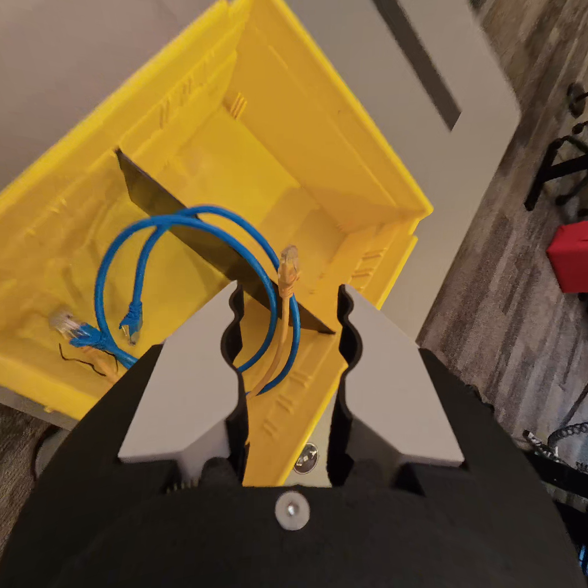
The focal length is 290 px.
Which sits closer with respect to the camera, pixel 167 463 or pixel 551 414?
pixel 167 463

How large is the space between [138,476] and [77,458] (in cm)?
1.5

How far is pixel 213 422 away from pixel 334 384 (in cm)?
16.0

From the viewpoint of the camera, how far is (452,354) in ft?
5.050

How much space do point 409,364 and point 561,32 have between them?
3.404 m

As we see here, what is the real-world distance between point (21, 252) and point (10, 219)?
0.099ft

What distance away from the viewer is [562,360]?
215.5 cm

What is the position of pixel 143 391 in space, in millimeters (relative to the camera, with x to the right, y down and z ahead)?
(-40, 26, 74)

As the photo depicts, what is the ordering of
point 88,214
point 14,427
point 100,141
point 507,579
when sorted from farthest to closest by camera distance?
point 14,427
point 88,214
point 100,141
point 507,579

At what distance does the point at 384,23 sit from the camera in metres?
0.397

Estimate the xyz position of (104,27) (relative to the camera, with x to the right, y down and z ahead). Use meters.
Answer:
(-0.153, -0.212, 0.246)

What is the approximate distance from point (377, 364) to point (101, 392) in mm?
208

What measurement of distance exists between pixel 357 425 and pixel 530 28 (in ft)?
9.885

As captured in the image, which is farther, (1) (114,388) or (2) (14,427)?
(2) (14,427)

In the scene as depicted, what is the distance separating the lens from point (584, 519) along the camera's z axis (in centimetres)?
157.2

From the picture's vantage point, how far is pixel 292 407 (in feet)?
0.734

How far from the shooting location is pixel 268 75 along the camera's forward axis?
0.243m

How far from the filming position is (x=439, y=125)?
44.4cm

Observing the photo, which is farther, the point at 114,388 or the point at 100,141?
the point at 100,141

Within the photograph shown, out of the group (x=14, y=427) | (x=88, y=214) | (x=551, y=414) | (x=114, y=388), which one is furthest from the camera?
(x=551, y=414)

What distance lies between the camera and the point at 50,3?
23.0 cm

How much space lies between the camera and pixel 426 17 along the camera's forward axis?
436 mm

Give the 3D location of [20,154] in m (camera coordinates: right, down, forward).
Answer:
(-0.200, -0.100, 0.216)
